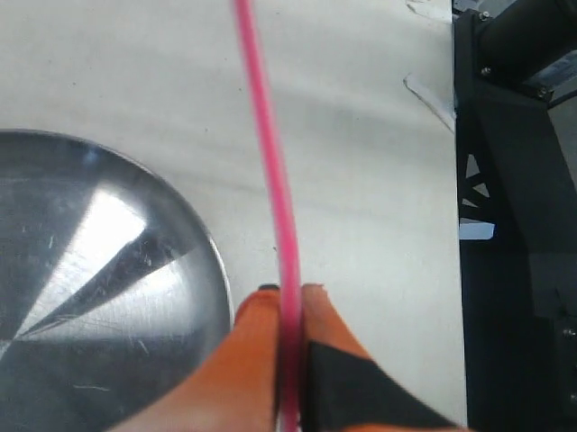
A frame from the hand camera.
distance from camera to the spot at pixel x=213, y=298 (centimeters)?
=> 30.0 cm
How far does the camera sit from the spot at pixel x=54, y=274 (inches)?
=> 11.2 in
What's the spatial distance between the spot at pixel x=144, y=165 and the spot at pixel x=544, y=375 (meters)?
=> 0.367 m
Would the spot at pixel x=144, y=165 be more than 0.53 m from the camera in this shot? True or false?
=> false
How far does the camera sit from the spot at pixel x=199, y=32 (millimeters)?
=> 375 mm
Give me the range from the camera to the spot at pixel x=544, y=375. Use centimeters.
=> 37.4 cm
